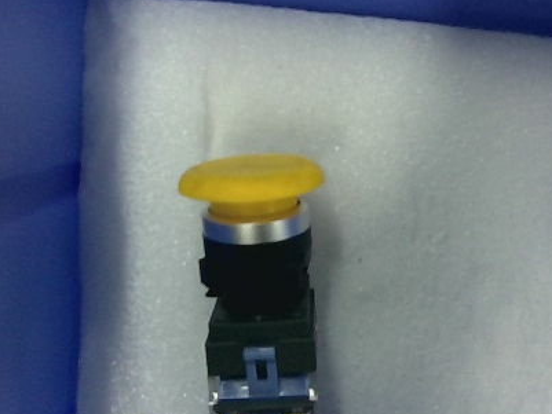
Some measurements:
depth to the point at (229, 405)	6.7in
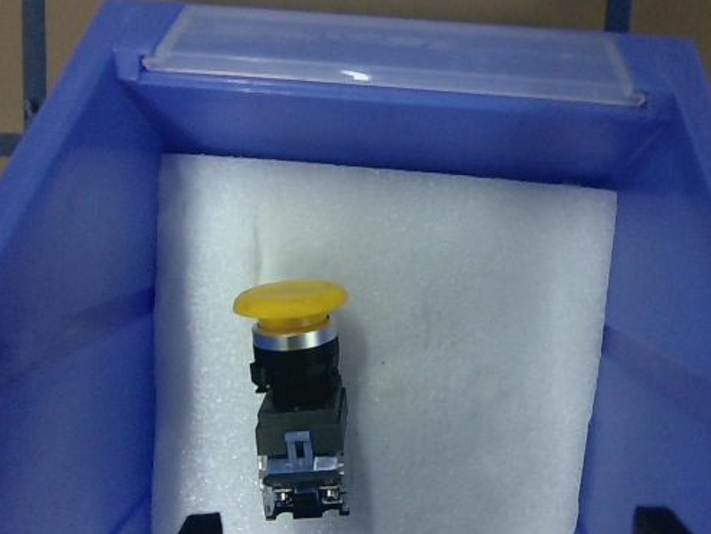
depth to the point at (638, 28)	10.7in
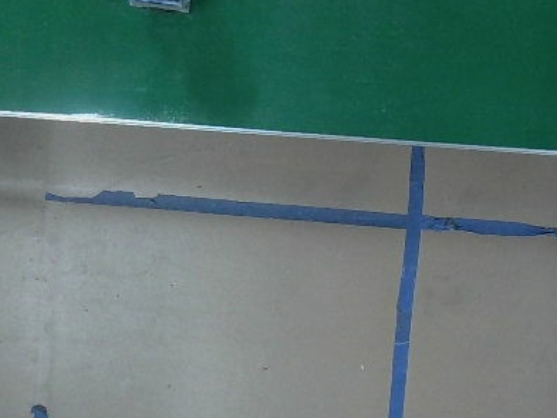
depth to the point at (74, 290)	18.3in
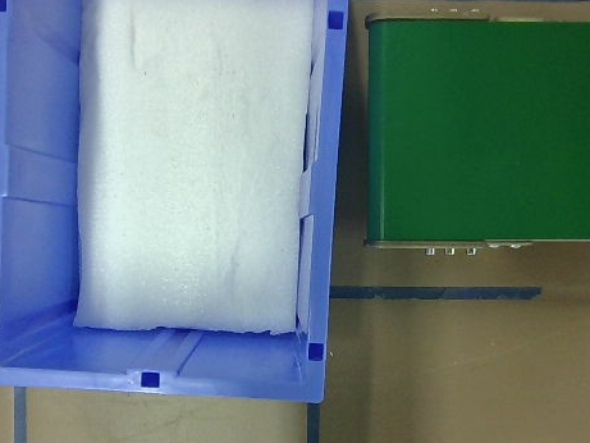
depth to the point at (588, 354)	19.3in
